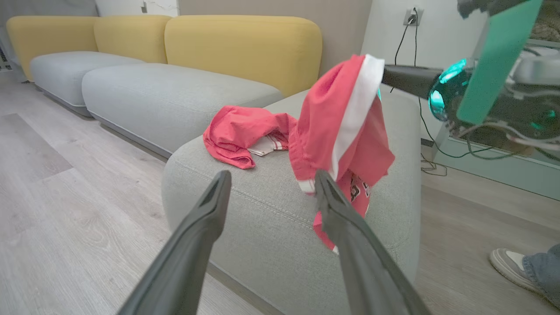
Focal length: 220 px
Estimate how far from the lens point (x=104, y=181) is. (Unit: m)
Measured from the camera, point (x=104, y=181) is 0.926 meters away.
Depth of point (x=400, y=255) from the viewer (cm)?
Along the camera's viewing axis, point (x=400, y=255) is 32.2 centimeters out.
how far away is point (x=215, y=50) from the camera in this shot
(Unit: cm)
Point (x=215, y=50) lies at roughly 141.2 centimeters from the camera.
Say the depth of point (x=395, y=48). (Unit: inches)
Point (x=395, y=48) lies at roughly 50.0 inches from the camera.
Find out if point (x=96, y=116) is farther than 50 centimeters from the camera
yep
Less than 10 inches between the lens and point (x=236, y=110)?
nope
